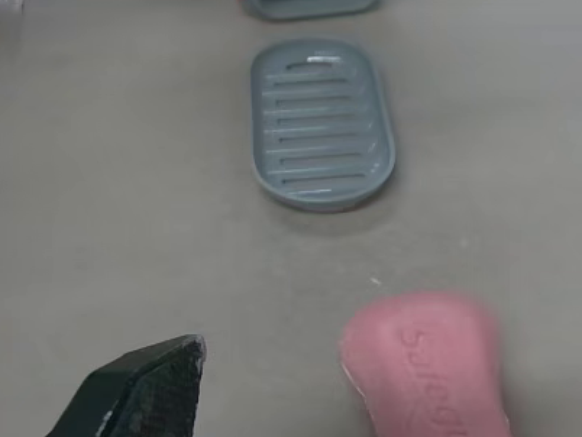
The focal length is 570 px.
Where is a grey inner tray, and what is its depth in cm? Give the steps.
Pixel: (323, 152)
Endpoints: (254, 127), (389, 123)
Size in pixels = sqrt((389 - 254)**2 + (127 - 123)**2) = 135 px
Physical size ~ 5.6 cm
Depth = focal length * physical size / size in pixels = 570 * 5.6 / 135 = 23.6 cm
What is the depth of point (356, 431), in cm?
16.8
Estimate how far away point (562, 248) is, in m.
0.208
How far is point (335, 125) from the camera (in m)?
0.237
